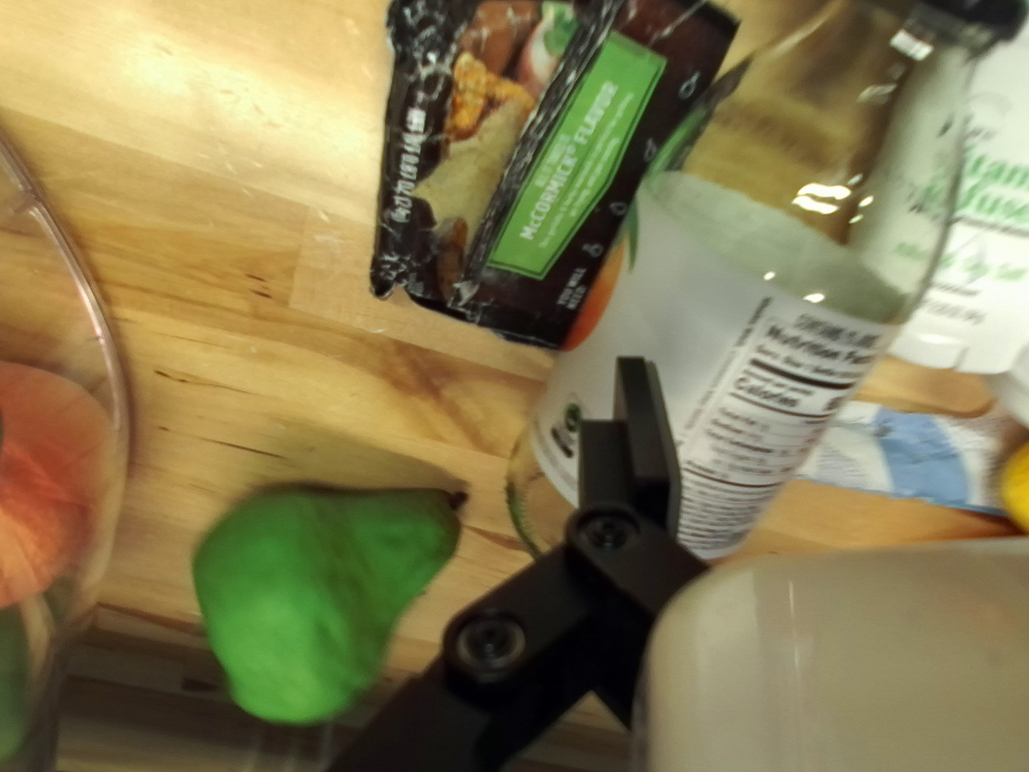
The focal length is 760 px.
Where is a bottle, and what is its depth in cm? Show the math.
Pixel: (766, 271)
Edge pixels: (634, 205), (893, 333)
Span in pixels = sqrt((893 - 634)^2 + (333 - 205)^2) = 289 px
True span: about 6.5 cm
Depth = focal length * true span / span in pixels = 760 * 6.5 / 289 = 17.1 cm
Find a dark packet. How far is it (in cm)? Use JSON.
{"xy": [547, 89], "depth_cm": 18.7}
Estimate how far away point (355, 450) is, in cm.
26.9
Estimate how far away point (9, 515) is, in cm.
19.6
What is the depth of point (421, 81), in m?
0.182
